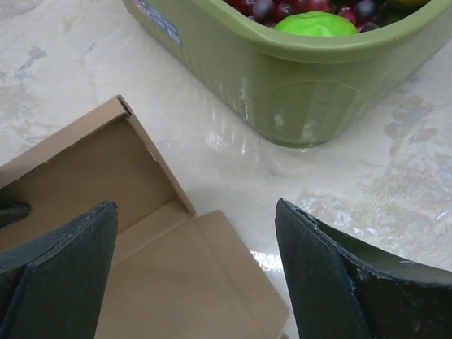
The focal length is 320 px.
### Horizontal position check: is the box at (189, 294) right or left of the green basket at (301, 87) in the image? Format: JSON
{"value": "left"}

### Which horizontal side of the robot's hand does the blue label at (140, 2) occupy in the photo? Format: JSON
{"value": "left"}

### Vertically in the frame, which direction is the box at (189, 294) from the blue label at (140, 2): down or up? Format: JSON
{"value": "down"}

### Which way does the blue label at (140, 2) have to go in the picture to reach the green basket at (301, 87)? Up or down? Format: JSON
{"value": "down"}

